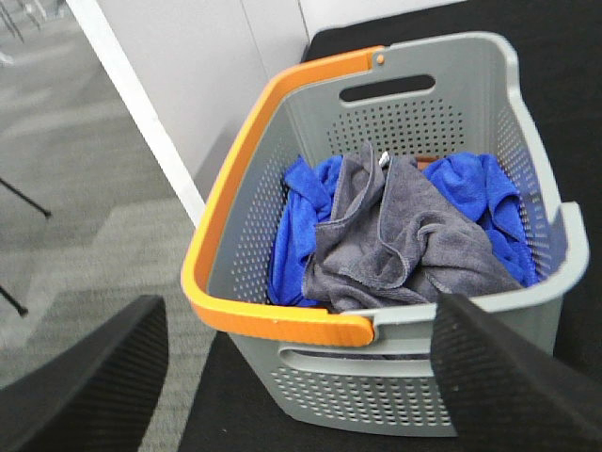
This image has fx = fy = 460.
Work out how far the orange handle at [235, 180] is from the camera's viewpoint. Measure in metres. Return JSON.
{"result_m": 0.436}
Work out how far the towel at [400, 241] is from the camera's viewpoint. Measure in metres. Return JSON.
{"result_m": 0.399}
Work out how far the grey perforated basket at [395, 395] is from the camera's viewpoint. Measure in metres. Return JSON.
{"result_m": 0.332}
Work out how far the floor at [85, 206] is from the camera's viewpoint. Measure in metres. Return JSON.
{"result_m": 2.023}
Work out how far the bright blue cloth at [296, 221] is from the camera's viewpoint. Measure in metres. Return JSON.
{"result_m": 0.502}
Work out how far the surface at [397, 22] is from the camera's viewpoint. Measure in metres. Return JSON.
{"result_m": 1.008}
